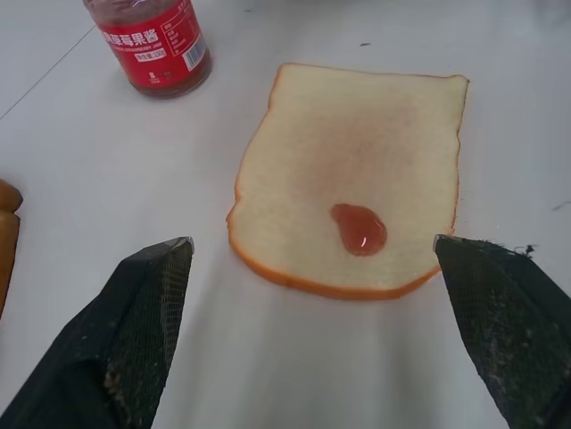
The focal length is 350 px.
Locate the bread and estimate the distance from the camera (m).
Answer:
(375,161), 0.169 m

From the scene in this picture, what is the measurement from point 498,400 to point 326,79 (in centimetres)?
17.9

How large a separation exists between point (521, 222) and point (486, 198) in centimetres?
1.8

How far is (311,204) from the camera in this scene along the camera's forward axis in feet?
0.531

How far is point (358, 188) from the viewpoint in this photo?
16.3 centimetres

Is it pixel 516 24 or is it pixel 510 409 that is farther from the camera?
pixel 516 24

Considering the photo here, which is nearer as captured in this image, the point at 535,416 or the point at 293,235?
the point at 535,416

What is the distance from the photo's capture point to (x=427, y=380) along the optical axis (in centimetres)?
13.0

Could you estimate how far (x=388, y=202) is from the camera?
0.519 feet

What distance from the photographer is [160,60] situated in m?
0.205

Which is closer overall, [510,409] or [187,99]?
[510,409]

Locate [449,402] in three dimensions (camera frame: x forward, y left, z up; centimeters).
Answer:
(12.5, -5.9, -6.7)

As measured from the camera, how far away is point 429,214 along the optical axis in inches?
6.12

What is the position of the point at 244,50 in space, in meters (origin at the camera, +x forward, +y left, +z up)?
(0.246, 0.028, 0.116)

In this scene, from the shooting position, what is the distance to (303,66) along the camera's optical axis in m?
0.214

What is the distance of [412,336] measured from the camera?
13.9 cm

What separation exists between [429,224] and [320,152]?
6.2 centimetres

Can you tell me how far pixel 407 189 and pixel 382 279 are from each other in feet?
0.148
